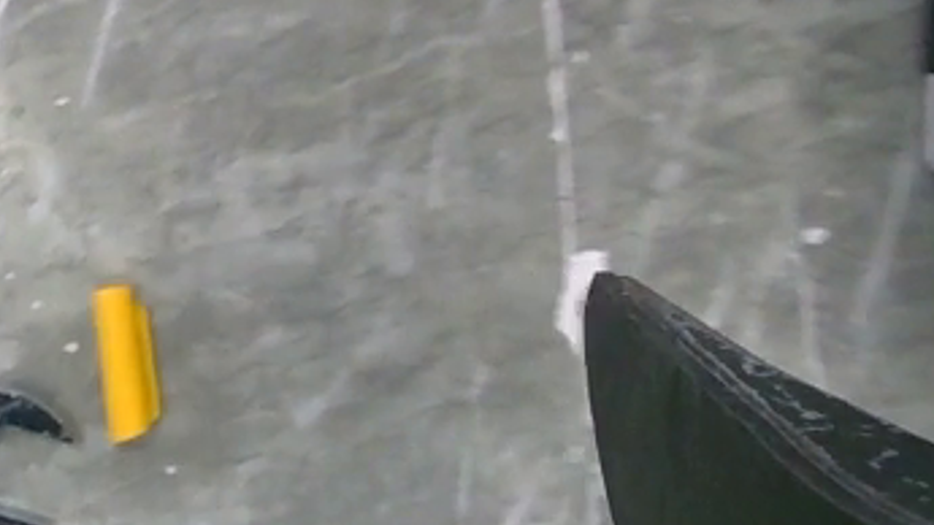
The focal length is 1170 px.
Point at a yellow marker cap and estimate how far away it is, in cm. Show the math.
Location: (120, 317)
Edges: (116, 284), (137, 437)
Size in pixels = √((137 - 116)² + (437 - 284)²) = 154 px
True size ≈ 4.2 cm
Distance = focal length × true size / size in pixels = 1170 × 4.2 / 154 = 31.9 cm
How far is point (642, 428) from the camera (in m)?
0.12
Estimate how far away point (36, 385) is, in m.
0.32
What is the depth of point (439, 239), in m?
0.35
